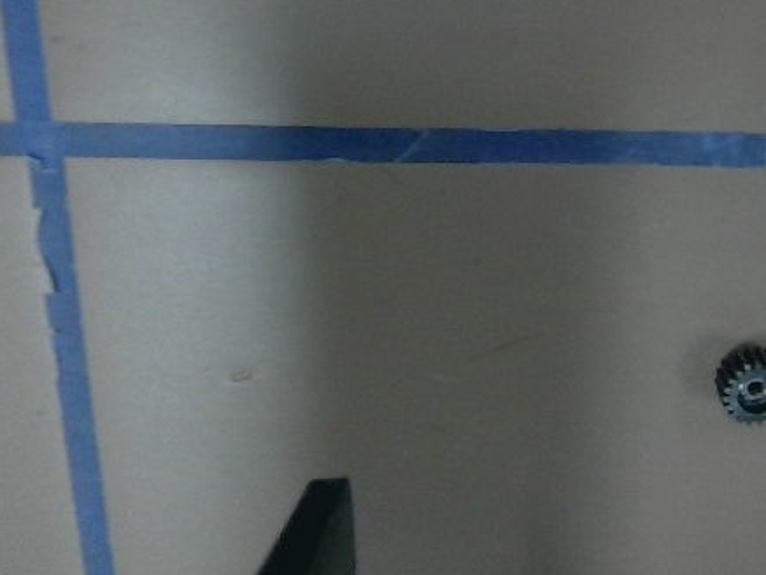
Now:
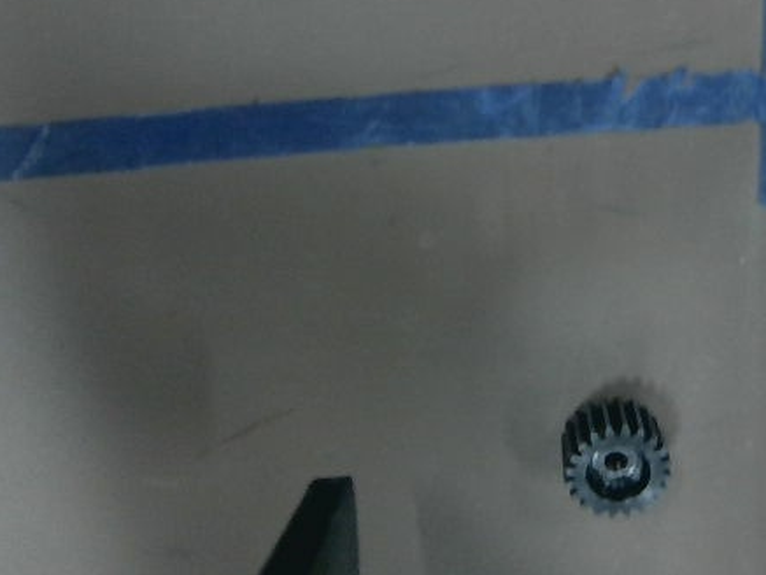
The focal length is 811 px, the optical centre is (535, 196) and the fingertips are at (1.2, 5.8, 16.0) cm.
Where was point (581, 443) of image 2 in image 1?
[737, 371]
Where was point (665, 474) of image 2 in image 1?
out of view
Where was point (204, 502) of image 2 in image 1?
[462, 392]
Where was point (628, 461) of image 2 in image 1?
[763, 389]
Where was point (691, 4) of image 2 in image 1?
out of view
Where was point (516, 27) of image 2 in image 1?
[733, 95]
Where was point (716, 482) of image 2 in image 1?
out of view
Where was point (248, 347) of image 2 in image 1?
[517, 288]
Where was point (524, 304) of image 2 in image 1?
[707, 276]
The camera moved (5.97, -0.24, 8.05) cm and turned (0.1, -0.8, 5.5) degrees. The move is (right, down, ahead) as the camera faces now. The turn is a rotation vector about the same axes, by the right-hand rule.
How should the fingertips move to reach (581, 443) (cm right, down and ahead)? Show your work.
Same point in image 1: (737, 371)
Lens distortion: small
Without the rotation = (737, 371) rotated by (-0.1, 0.8, -5.5) degrees = (765, 352)
Parallax in x = 765 - 581 = 184 px
Pixels from centre = 765 - 535 = 230 px
Depth = (focal length · move right - pixels from centre · move ahead) / parallax = (811 · 5.97 - 230 · 8.05) / 184 = (4841.67 - 1851.5) / 184 = 2990.17 / 184 = 16.3 cm
Right of the camera = (x - centre x) · depth / focal length = (581 - 535) · 16.3 / 811 = 0.9 cm
Down from the camera = (y - centre y) · depth / focal length = (443 - 196) · 16.3 / 811 = 5.0 cm
From the fingertips = (right, down, depth) - fingertips = (0.9, 5.0, 16.3) - (1.2, 5.8, 16.0) = (-0.3, -0.8, 0.3) cm
Between the fingers? yes
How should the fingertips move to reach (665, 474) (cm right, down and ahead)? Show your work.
Same point in image 1: out of view, so can't triangulate
Depth ≈ 16.8 cm
Right of the camera = (x - centre x) · depth / focal length = (665 - 535) · 16.8 / 811 = 2.7 cm
Down from the camera = (y - centre y) · depth / focal length = (474 - 196) · 16.8 / 811 = 5.8 cm
From the fingertips = (right, down, depth) - fingertips = (2.7, 5.8, 16.8) - (1.2, 5.8, 16.0) = (1.5, 0.0, 0.8) cm
Between the fingers? maybe
